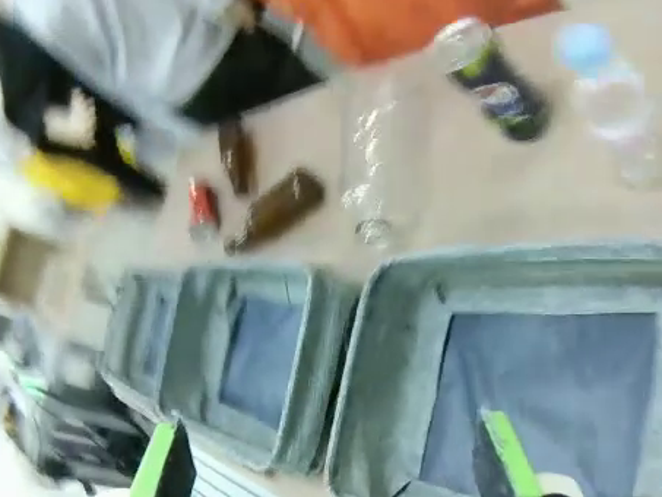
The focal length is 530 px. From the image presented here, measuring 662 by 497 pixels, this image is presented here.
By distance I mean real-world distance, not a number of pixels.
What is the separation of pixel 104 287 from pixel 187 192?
1.375 meters

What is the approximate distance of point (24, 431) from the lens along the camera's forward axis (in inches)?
79.66

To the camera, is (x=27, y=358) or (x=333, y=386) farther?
(x=27, y=358)

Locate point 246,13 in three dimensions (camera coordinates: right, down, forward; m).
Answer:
(-0.193, -0.549, 1.150)

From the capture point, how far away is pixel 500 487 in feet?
0.361

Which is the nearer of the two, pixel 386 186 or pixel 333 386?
pixel 333 386

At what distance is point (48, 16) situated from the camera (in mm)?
944

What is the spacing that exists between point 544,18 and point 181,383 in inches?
27.09

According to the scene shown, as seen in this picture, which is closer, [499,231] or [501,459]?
[501,459]

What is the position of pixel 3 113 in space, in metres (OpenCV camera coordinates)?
(-0.770, -0.336, 1.070)

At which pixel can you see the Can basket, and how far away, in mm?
(520, 265), 401 mm

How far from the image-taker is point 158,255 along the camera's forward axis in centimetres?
111.1

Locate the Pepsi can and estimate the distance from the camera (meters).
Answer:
(494, 85), 0.454 meters

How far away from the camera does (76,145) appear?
1.187 metres

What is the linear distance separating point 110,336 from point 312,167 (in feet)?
1.778

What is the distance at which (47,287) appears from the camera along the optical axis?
7.667ft

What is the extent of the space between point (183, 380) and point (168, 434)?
66.1 cm

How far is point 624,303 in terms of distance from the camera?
0.368 metres

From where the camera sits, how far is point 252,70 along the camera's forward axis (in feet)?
4.065
